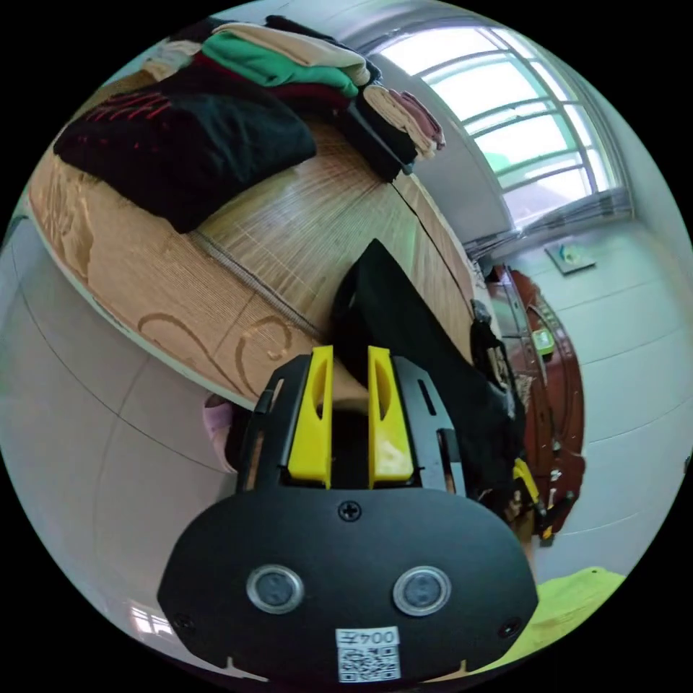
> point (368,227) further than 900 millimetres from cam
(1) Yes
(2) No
2
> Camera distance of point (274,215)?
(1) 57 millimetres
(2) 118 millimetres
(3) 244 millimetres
3
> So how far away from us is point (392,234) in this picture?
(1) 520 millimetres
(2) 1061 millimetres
1
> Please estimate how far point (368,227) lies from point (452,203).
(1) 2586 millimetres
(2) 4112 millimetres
1
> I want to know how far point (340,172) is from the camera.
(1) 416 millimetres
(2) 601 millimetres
1
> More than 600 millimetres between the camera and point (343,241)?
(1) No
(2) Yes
1
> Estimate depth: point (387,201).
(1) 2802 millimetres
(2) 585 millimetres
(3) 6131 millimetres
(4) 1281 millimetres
2
